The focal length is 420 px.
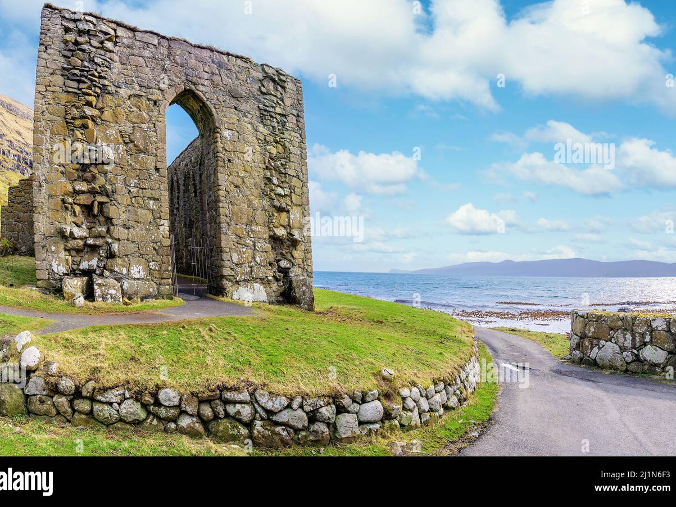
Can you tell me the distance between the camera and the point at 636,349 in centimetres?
1458

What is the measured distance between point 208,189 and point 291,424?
37.2 ft

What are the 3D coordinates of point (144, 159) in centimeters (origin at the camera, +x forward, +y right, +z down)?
(1422, -654, -315)

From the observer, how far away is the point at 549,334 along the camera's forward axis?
95.6ft

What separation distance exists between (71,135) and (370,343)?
11230 mm

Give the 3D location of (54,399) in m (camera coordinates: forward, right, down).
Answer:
(6.98, -4.71, 2.42)

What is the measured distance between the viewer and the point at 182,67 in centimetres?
1522

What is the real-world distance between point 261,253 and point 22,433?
35.3 ft

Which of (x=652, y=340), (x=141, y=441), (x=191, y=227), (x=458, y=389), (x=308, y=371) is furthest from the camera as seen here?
(x=191, y=227)

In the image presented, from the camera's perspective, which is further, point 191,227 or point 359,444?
point 191,227

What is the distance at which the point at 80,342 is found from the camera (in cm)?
805

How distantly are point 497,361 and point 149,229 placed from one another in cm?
1486

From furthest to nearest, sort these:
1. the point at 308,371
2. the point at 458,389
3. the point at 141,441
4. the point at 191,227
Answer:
the point at 191,227 → the point at 458,389 → the point at 308,371 → the point at 141,441

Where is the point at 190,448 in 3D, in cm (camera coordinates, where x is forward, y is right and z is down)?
(668, -233, 308)

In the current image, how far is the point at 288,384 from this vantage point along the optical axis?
26.1 feet

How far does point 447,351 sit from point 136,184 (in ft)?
37.7

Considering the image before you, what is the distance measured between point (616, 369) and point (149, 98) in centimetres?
1865

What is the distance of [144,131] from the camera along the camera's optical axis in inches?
560

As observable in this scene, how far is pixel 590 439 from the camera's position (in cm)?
852

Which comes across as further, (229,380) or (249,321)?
(249,321)

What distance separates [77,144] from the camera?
13210 millimetres

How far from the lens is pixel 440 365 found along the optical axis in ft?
36.9
